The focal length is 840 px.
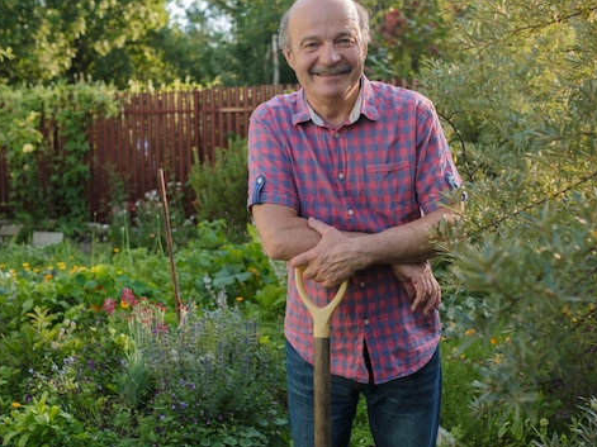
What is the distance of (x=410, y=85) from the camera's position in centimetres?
899

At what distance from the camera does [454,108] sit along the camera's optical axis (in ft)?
12.7

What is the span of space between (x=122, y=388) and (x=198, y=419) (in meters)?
0.40

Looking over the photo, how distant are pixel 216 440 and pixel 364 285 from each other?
155cm

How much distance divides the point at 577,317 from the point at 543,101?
127 centimetres

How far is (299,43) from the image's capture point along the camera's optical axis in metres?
2.22

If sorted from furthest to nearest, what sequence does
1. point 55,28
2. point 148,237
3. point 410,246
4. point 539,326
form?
point 55,28, point 148,237, point 410,246, point 539,326

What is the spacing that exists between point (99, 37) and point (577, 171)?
67.5ft

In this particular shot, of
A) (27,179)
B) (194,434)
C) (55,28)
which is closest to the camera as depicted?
(194,434)

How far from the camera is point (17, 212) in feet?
35.5

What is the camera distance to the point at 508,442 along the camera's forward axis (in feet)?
11.3

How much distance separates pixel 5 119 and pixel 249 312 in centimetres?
662

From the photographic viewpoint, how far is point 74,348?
4.17m

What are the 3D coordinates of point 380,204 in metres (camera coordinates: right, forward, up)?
(0.22, 2.26, 0.05)

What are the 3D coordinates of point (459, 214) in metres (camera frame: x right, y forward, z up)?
(0.31, 1.61, 0.02)

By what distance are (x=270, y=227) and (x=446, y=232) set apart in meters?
0.76

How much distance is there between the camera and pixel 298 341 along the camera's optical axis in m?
2.35

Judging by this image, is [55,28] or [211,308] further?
[55,28]

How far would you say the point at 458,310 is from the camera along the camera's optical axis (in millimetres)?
4903

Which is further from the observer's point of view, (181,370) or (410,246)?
(181,370)

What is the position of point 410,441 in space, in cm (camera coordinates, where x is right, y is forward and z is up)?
(30, 229, -59)

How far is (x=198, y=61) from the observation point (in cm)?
2448
